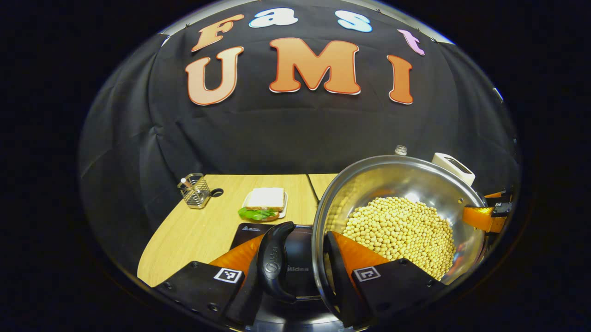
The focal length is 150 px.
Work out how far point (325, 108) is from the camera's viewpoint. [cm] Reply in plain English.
51.7cm or so.
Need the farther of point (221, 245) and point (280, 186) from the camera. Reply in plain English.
Farther: point (280, 186)
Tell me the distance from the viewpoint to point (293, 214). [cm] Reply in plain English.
Around 40.8cm.
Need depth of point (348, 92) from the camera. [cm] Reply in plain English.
About 47.2cm from the camera.
